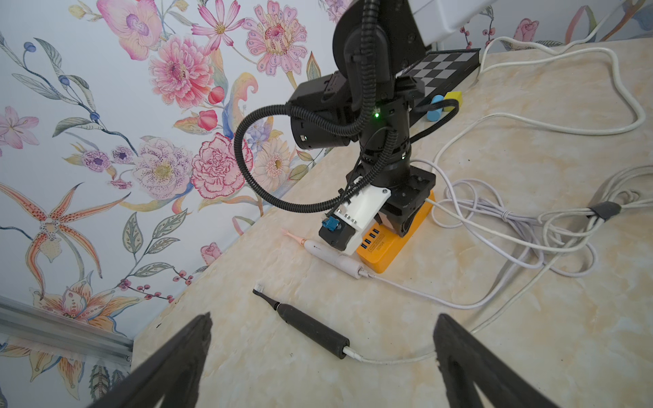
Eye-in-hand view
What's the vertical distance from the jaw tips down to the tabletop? The tips are 241 millimetres up.
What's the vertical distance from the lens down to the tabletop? It's 333 millimetres up.
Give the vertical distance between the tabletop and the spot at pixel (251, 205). It's 26 millimetres up.
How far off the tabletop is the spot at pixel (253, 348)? It's 0 millimetres up.
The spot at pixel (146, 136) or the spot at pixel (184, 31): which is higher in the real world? It's the spot at pixel (184, 31).
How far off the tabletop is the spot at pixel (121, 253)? Its height is 145 millimetres.
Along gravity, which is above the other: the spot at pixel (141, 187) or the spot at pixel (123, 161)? The spot at pixel (123, 161) is higher.
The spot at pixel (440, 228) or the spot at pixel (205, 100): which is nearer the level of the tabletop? It's the spot at pixel (440, 228).
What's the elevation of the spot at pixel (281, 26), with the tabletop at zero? Its height is 289 millimetres.
